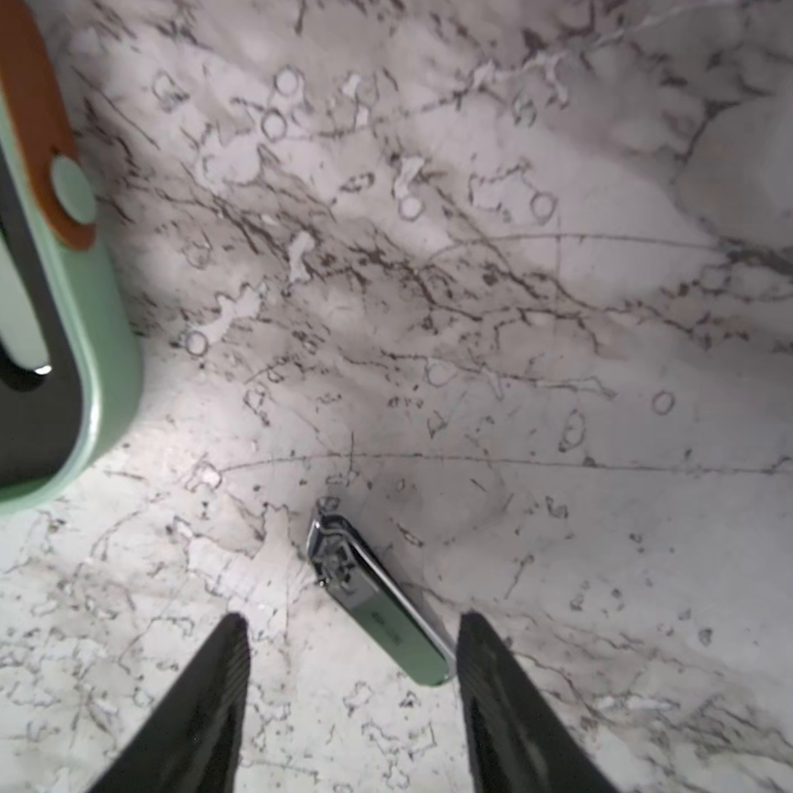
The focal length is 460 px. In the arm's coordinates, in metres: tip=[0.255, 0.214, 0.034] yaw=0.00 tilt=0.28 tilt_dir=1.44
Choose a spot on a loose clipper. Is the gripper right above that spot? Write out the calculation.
Loose clipper: pixel (376, 597)
Spot straight below the gripper: (356, 596)
Gap right in the picture ≈ 0.005 m
Gap up in the picture ≈ 0.000 m
Picture right, in the arm's axes = (cos(yaw), sin(yaw)) = (cos(0.00), sin(0.00)) = (1.000, 0.000)
Picture up, in the arm's axes = (-sin(yaw), cos(yaw)) = (0.000, 1.000)
Move = gap right × picture right + gap up × picture up = 0.005 × (1.000, 0.000) + 0.000 × (0.000, 1.000) = (0.005, 0.000) m
Target = tip + move = (0.255, 0.214) + (0.005, 0.000) = (0.260, 0.214) m
Distance to move = √(0.005² + 0.000²) = 0.005 m
Lined up (within 0.02 m)? 0.005 < 0.02, so yes
